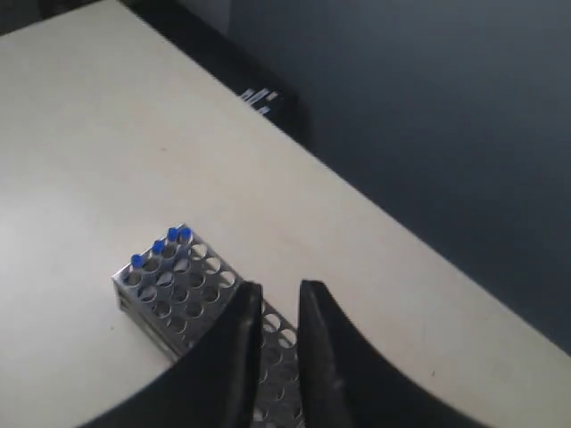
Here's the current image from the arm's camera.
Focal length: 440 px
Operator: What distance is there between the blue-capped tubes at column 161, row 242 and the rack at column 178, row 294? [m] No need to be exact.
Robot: 0.07 m
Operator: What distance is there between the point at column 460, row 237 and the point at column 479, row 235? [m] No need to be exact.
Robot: 0.05 m
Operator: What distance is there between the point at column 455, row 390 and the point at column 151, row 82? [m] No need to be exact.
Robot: 0.74 m
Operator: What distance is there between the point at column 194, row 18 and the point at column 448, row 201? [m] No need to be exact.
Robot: 0.91 m
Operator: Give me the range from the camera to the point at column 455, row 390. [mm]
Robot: 620 mm
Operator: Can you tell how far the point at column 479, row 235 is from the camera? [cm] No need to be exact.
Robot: 101 cm
